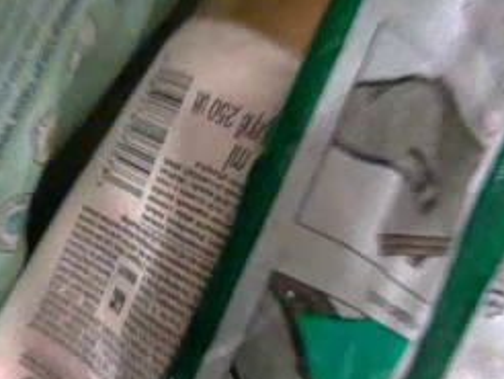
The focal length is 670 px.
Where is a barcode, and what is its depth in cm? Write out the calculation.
Pixel: (140, 142)
Edges: (120, 187), (171, 71)
Size in pixels = sqrt((171 - 120)^2 + (187 - 71)^2) = 127 px
Physical size: about 2.6 cm
Depth = focal length * physical size / size in pixels = 670 * 2.6 / 127 = 13.7 cm
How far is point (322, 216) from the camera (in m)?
0.118
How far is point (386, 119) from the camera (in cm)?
12.1
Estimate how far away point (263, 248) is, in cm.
11.6
